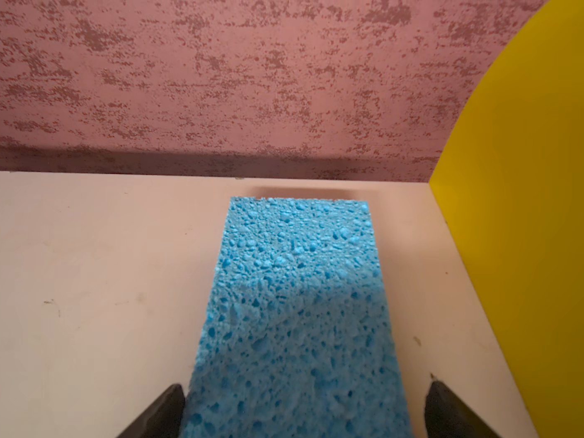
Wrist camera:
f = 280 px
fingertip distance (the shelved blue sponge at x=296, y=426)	8 millimetres.
